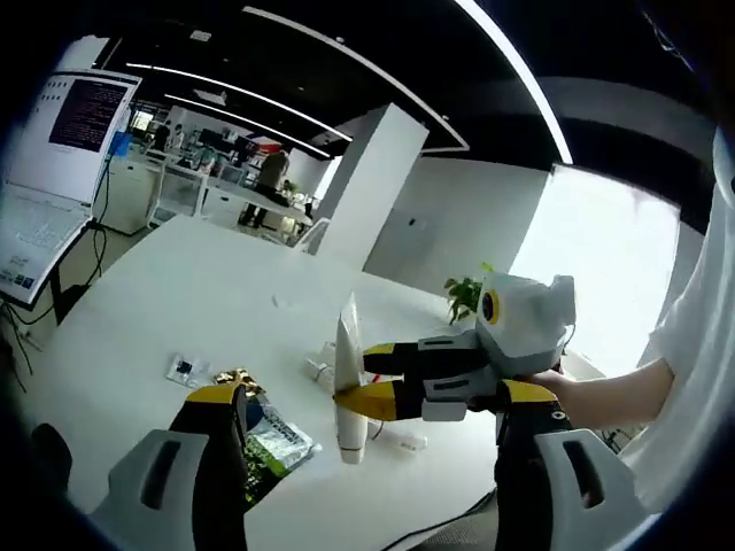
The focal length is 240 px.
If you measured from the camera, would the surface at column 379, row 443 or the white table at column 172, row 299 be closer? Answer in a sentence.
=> The surface at column 379, row 443 is the nearer one.
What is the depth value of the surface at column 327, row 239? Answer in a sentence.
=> I'd say 3.00 meters.
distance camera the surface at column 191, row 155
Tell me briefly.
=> Looks like 3.60 meters.
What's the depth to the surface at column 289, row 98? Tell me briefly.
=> Somewhere near 3.72 meters.
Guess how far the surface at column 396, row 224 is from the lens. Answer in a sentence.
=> I'd estimate 3.95 meters.
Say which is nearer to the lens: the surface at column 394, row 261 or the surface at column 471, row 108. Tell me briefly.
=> the surface at column 471, row 108
